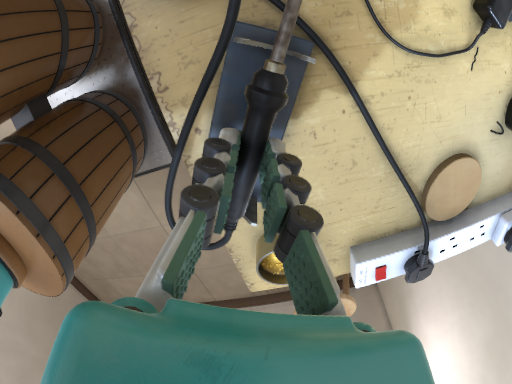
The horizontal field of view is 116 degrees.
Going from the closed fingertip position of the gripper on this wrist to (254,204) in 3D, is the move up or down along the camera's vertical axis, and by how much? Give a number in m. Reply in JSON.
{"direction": "down", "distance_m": 0.029}

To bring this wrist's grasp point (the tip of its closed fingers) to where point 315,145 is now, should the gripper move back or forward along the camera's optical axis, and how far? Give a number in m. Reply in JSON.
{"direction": "forward", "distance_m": 0.064}

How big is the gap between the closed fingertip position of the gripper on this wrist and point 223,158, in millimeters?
31

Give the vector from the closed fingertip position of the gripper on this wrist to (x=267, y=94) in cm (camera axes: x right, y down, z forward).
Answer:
(1.0, -3.4, -2.2)

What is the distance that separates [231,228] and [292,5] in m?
0.16

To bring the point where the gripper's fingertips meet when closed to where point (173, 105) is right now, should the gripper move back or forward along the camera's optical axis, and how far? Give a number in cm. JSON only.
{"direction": "forward", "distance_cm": 4.1}

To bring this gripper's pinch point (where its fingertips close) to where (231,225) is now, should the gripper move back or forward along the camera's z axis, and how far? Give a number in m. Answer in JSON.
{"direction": "forward", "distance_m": 0.041}

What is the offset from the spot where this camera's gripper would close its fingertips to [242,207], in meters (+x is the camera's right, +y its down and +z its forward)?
(-0.006, 0.029, 0.027)

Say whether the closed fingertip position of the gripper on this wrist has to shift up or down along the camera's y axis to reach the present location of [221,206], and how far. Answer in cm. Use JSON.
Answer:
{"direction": "down", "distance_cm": 2.4}

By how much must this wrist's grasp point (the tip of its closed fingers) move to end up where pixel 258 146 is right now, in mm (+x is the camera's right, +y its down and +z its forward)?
(5, -9, 0)

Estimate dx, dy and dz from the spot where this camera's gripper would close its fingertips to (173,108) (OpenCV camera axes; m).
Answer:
(-0.064, -0.051, 0.043)

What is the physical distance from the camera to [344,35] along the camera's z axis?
158mm

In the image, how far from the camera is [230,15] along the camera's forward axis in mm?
102

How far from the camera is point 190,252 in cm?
7.5

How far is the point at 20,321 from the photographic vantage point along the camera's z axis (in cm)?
100.1

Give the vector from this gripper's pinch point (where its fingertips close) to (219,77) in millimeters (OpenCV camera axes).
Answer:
(-24, -70, 30)

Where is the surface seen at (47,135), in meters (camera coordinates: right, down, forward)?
(-0.464, -0.126, 0.416)

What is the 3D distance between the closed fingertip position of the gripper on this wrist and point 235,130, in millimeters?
22

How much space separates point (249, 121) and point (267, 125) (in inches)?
0.42
